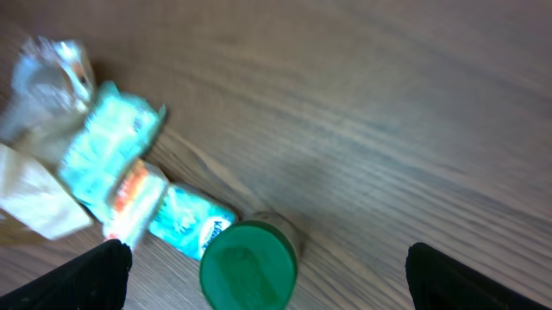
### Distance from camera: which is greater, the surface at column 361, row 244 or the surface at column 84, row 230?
surface at column 84, row 230

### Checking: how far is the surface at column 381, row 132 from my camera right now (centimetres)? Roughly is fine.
27

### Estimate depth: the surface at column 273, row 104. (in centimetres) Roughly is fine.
28

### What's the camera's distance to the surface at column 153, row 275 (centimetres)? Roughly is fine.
28

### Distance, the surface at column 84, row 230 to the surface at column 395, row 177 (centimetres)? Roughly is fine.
32

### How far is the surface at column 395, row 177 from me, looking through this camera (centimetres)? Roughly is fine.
26

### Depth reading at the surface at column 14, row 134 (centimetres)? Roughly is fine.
25

